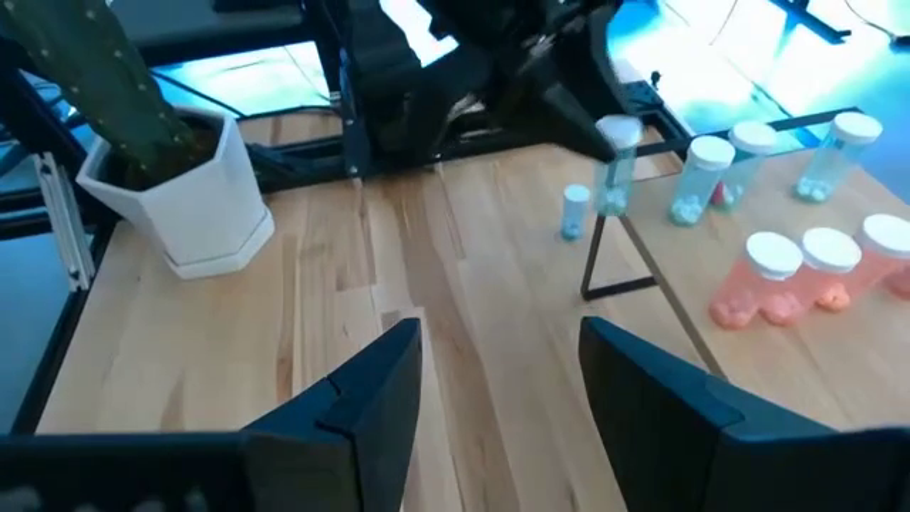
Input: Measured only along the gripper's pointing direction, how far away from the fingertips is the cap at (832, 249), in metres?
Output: Around 0.124 meters
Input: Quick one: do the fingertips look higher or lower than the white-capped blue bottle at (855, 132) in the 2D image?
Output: Lower
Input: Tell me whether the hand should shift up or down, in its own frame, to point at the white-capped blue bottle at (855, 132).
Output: Up
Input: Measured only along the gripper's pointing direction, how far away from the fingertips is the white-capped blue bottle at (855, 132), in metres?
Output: Around 0.208 meters
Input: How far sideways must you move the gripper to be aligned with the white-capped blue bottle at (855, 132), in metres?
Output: 0.241 meters right
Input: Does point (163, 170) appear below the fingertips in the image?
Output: No
